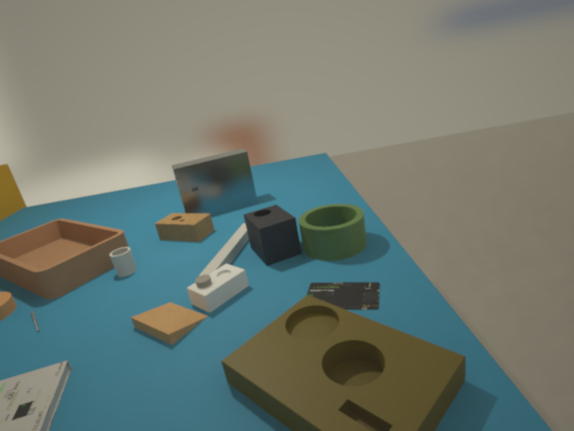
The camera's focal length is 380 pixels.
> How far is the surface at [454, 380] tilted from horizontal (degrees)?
89°
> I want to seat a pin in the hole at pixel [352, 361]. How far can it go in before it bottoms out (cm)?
2 centimetres
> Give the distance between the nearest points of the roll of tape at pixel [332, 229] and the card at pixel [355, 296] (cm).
6 centimetres
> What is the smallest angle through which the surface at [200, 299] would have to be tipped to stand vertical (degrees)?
0°
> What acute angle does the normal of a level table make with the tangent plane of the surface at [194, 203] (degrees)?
0°
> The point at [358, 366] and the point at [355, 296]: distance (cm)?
11 centimetres
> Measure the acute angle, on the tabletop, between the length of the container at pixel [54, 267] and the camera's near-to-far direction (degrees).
51°
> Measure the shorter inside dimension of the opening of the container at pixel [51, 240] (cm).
13 centimetres
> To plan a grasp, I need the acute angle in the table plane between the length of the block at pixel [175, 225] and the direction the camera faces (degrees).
62°
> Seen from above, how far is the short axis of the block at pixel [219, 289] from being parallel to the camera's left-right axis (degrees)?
45°
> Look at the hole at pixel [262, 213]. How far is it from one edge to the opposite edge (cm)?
3 centimetres
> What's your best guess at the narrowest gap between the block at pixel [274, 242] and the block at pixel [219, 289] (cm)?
5 centimetres
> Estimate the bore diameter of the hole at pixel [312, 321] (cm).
5 centimetres
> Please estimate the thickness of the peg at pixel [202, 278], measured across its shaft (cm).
2 centimetres
